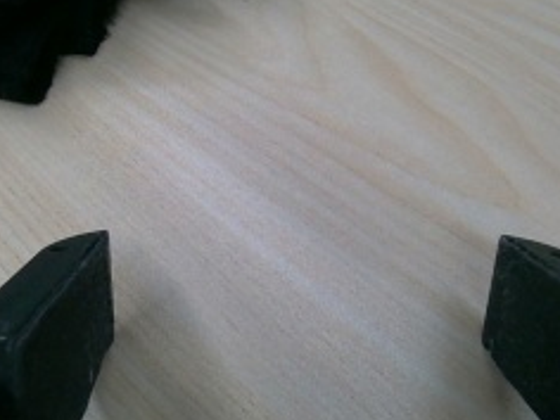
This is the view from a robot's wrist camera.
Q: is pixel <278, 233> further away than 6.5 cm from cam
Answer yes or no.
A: Yes.
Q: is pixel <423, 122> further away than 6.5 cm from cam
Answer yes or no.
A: Yes.
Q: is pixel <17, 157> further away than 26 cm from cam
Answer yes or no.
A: No.
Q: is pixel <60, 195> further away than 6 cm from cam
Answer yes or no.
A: Yes.
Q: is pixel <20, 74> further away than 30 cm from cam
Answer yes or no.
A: No.
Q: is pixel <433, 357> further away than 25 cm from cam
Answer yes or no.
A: No.
